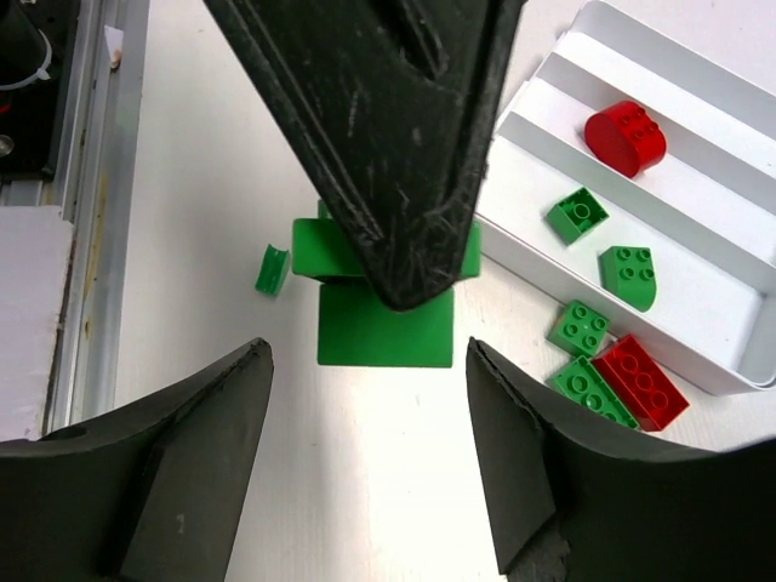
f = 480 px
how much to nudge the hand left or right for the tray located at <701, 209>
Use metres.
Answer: Right by 0.278m
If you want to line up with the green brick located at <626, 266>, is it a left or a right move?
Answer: Right
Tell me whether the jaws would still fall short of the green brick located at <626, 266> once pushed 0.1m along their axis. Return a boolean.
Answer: True
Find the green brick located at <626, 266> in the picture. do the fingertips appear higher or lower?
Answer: Lower
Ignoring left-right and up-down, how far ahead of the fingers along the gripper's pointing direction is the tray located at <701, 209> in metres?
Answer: 0.240m
